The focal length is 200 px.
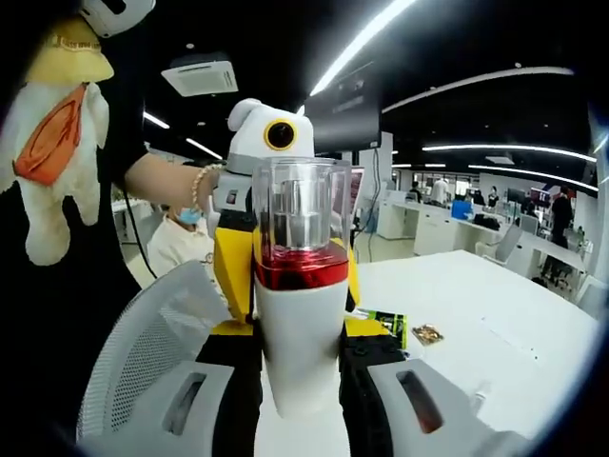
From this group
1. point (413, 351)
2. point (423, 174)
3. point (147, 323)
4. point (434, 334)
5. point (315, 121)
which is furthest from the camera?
point (423, 174)

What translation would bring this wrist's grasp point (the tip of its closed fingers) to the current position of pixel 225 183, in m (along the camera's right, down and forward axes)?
(-0.075, -0.093, 0.028)

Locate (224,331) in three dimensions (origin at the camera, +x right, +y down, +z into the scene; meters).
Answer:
(-0.037, 0.049, 0.081)

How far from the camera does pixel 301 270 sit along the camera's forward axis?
70 mm

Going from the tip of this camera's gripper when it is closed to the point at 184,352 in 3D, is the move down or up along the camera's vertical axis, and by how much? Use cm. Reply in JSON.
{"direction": "down", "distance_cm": 13.7}

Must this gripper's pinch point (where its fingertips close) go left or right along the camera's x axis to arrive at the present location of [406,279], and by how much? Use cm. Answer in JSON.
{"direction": "right", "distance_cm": 35.3}

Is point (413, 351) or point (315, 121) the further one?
point (315, 121)

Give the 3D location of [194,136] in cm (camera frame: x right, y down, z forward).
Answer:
(-298.7, -256.9, 462.6)

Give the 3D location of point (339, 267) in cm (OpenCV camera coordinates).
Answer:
(1.4, 1.5, 7.5)

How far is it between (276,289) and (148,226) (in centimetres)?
90.2

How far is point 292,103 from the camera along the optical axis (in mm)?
3454

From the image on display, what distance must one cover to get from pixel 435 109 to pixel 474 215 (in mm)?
2365

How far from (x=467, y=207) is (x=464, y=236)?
40.1cm

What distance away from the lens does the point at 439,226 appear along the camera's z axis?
2.334 meters

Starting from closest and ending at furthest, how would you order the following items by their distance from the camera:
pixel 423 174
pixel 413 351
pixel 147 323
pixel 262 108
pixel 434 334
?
pixel 262 108, pixel 147 323, pixel 413 351, pixel 434 334, pixel 423 174

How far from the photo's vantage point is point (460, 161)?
13.833 ft

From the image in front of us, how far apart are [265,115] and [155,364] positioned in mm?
314

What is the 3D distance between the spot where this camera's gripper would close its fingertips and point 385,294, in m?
0.484

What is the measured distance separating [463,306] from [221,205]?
0.648m

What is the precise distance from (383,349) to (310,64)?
10.361 feet

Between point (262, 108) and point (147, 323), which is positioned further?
point (147, 323)

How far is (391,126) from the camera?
4.201 metres

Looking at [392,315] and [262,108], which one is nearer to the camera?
[262,108]

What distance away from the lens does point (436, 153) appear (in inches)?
181.97

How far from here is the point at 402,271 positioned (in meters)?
0.676

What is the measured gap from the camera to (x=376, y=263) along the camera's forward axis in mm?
763

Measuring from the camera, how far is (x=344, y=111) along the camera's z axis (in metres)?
0.695
